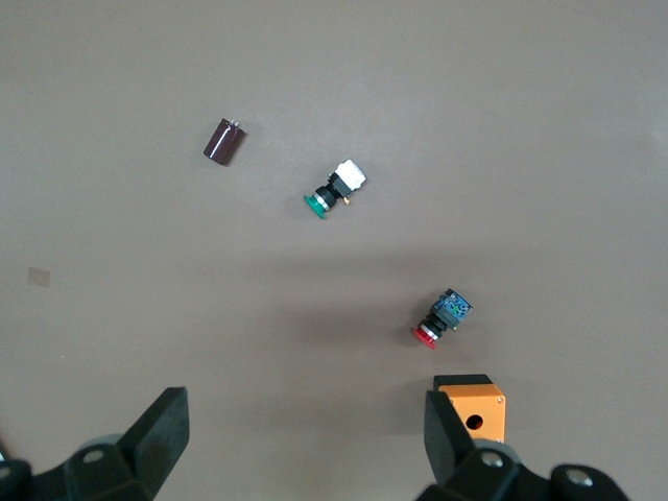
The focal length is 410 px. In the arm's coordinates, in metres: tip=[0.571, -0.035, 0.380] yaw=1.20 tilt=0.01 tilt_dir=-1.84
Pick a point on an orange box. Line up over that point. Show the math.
Orange box: pixel (475, 409)
Going straight down, the gripper lands at: (329, 263)
Offset right in the image ≈ 0.183 m
Offset up in the image ≈ -0.181 m
Image right, in the arm's axes = (cos(yaw), sin(yaw)) = (cos(1.20), sin(1.20)) = (0.362, 0.932)
Image up, in the arm's axes = (-sin(yaw), cos(yaw)) = (-0.932, 0.362)
Move = offset right · image right + offset up · image up = 0.183 · (0.362, 0.932) + (-0.181) · (-0.932, 0.362) = (0.235, 0.105) m
New position = tip + move = (0.571, -0.035) + (0.235, 0.105) = (0.806, 0.070) m
Length of the move = √(0.235² + 0.105²) = 0.257 m
Lined up already (within 0.02 m)? 0.257 ≥ 0.02, so no
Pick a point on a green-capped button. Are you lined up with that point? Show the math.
Green-capped button: pixel (334, 190)
Going straight down, the gripper lands at: (329, 263)
Offset right in the image ≈ 0.008 m
Offset up in the image ≈ 0.096 m
Image right, in the arm's axes = (cos(yaw), sin(yaw)) = (cos(1.20), sin(1.20)) = (0.362, 0.932)
Image up, in the arm's axes = (-sin(yaw), cos(yaw)) = (-0.932, 0.362)
Move = offset right · image right + offset up · image up = 0.008 · (0.362, 0.932) + 0.096 · (-0.932, 0.362) = (-0.087, 0.042) m
New position = tip + move = (0.571, -0.035) + (-0.087, 0.042) = (0.484, 0.007) m
Length of the move = √((-0.087)² + 0.042²) = 0.097 m
Lined up (within 0.02 m)? 0.097 ≥ 0.02, so no
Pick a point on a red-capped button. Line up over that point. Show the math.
Red-capped button: pixel (443, 317)
Going straight down, the gripper lands at: (329, 263)
Offset right in the image ≈ 0.147 m
Offset up in the image ≈ -0.069 m
Image right, in the arm's axes = (cos(yaw), sin(yaw)) = (cos(1.20), sin(1.20)) = (0.362, 0.932)
Image up, in the arm's axes = (-sin(yaw), cos(yaw)) = (-0.932, 0.362)
Move = offset right · image right + offset up · image up = 0.147 · (0.362, 0.932) + (-0.069) · (-0.932, 0.362) = (0.118, 0.112) m
New position = tip + move = (0.571, -0.035) + (0.118, 0.112) = (0.689, 0.077) m
Length of the move = √(0.118² + 0.112²) = 0.163 m
Lined up already (within 0.02 m)? 0.163 ≥ 0.02, so no
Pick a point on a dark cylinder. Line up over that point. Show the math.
Dark cylinder: pixel (224, 140)
Going straight down, the gripper lands at: (329, 263)
Offset right in the image ≈ -0.126 m
Offset up in the image ≈ 0.159 m
Image right, in the arm's axes = (cos(yaw), sin(yaw)) = (cos(1.20), sin(1.20)) = (0.362, 0.932)
Image up, in the arm's axes = (-sin(yaw), cos(yaw)) = (-0.932, 0.362)
Move = offset right · image right + offset up · image up = -0.126 · (0.362, 0.932) + 0.159 · (-0.932, 0.362) = (-0.194, -0.060) m
New position = tip + move = (0.571, -0.035) + (-0.194, -0.060) = (0.377, -0.095) m
Length of the move = √((-0.194)² + (-0.060)²) = 0.203 m
Lined up already (within 0.02 m)? 0.203 ≥ 0.02, so no
